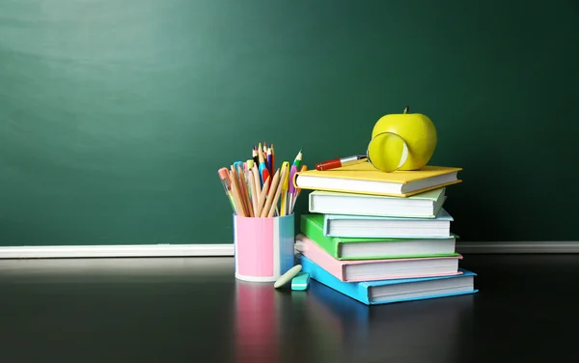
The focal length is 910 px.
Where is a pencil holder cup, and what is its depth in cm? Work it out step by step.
Pixel: (263, 247)
Edges: (250, 280), (275, 217)
Span in the image = sqrt((275 - 250)**2 + (280 - 217)**2) = 68 px
Physical span ~ 9.0 cm
Distance = focal length * physical span / span in the image = 910 * 9.0 / 68 = 120.4 cm
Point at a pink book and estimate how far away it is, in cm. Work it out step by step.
Pixel: (378, 265)
Edges: (297, 249), (461, 272)
Span in the image = sqrt((461 - 297)**2 + (272 - 249)**2) = 166 px
Physical span ~ 20.5 cm
Distance = focal length * physical span / span in the image = 910 * 20.5 / 166 = 112.4 cm
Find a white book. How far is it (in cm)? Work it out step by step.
Pixel: (377, 204)
Edges: (309, 203), (442, 205)
Span in the image = sqrt((442 - 309)**2 + (205 - 203)**2) = 133 px
Physical span ~ 16.5 cm
Distance = focal length * physical span / span in the image = 910 * 16.5 / 133 = 112.9 cm
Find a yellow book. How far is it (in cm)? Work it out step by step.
Pixel: (376, 180)
Edges: (293, 180), (459, 180)
Span in the image = 459 - 293 = 166 px
Physical span ~ 21.0 cm
Distance = focal length * physical span / span in the image = 910 * 21.0 / 166 = 115.1 cm
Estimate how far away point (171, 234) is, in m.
1.37
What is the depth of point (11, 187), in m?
1.36
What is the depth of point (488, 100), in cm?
136.0
